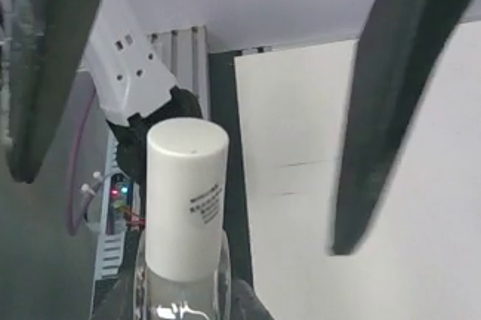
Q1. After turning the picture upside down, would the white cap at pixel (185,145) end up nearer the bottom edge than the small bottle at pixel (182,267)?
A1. yes

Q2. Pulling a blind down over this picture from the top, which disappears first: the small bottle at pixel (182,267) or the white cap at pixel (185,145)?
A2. the white cap

